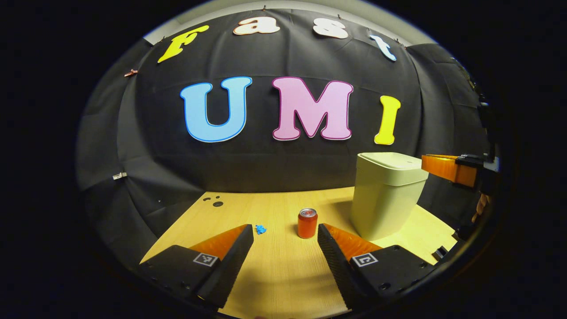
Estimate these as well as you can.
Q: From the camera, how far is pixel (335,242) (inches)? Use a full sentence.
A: In this image, the depth of pixel (335,242) is roughly 4.0 in.
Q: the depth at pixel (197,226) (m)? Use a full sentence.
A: Relative to the camera, pixel (197,226) sits at a depth of 0.435 m.
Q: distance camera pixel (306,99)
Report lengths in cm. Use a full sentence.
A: The distance between the lens and pixel (306,99) is 52.9 cm.
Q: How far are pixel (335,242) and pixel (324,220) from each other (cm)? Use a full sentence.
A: Pixel (324,220) lies at a distance from pixel (335,242) of about 44.0 cm.
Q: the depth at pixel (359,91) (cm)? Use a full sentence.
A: Pixel (359,91) has a depth from the camera of 51.3 cm.
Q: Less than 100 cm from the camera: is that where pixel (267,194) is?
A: yes
